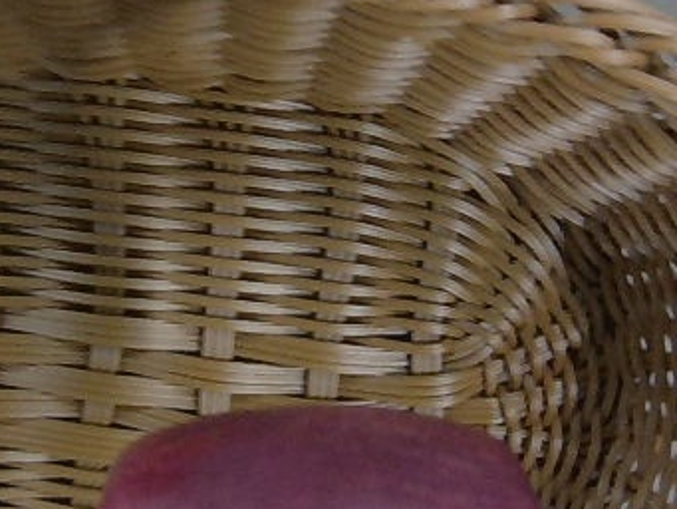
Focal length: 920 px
point (441, 448) vs point (324, 68) nearer:
Point (441, 448).
point (292, 434) camera distance:
13.4 centimeters.
Distance (point (179, 444), point (191, 255)):
11.6 centimeters.
depth reading for point (505, 460):
14.3 centimeters.
nearer of point (513, 128) and point (179, 444):
Point (179, 444).
real distance point (324, 68) to point (505, 460):
11.6 centimeters.
distance between point (292, 434) and point (513, 128):
12.7 centimeters.
point (191, 255) depth estimate:
24.9 centimeters.
